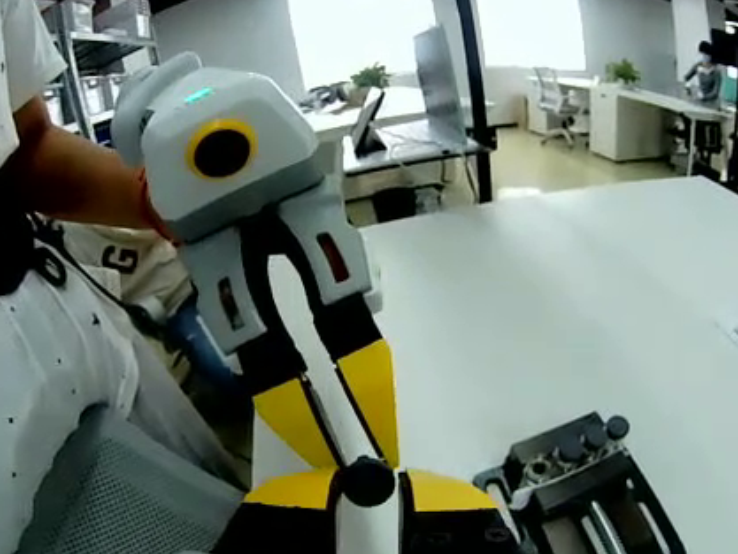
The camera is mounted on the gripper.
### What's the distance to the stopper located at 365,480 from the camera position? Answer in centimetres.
11.3cm

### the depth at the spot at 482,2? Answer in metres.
3.471m

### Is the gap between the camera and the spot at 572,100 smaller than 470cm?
yes

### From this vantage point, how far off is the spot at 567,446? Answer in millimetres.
209mm

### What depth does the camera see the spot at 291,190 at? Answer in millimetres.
165mm

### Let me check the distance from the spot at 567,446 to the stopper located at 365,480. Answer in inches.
6.8in

